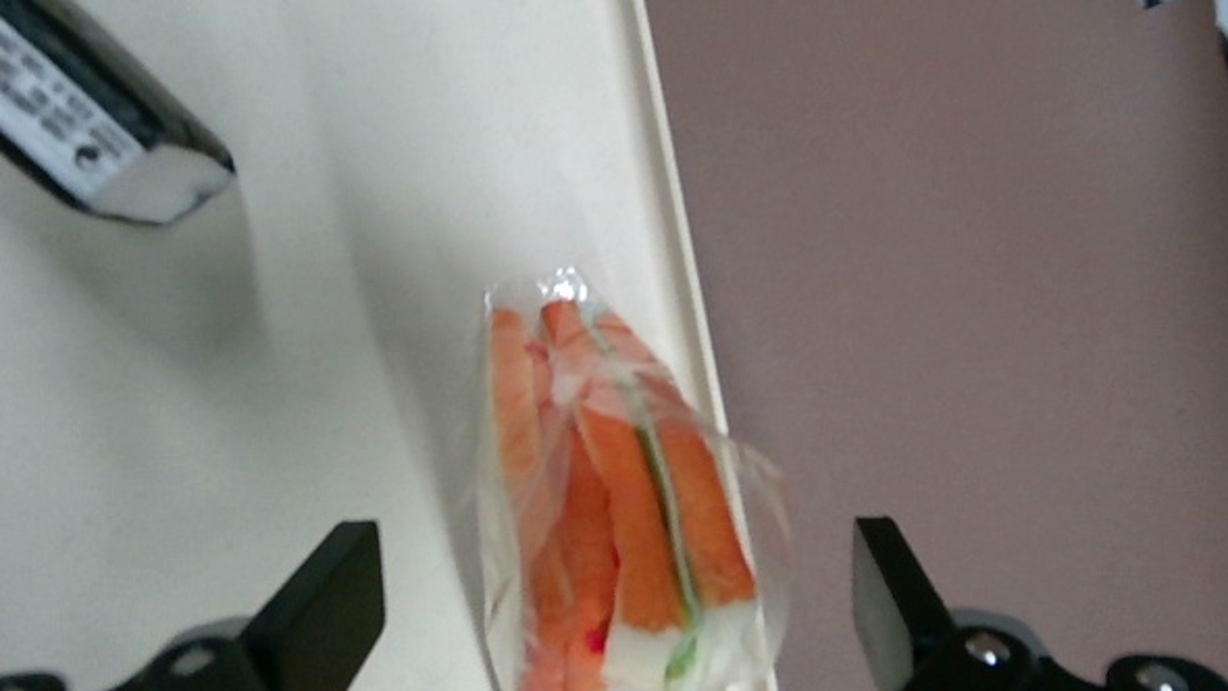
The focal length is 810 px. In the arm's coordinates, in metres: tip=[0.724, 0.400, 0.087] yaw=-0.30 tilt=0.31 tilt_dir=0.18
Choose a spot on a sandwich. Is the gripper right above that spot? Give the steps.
Sandwich: pixel (617, 533)
Going straight down, the gripper lands at: (624, 526)
Offset right in the image ≈ -0.003 m
Offset up in the image ≈ 0.001 m
Image right, in the arm's axes = (cos(yaw), sin(yaw)) = (cos(-0.30), sin(-0.30)) = (0.955, -0.296)
Image up, in the arm's axes = (-sin(yaw), cos(yaw)) = (0.296, 0.955)
Move = offset right · image right + offset up · image up = -0.003 · (0.955, -0.296) + 0.001 · (0.296, 0.955) = (-0.003, 0.002) m
Goal = tip + move = (0.724, 0.400) + (-0.003, 0.002) = (0.721, 0.402) m
Distance to move = √((-0.003)² + 0.002²) = 0.004 m
Lined up (within 0.02 m)? 0.004 < 0.02, so yes
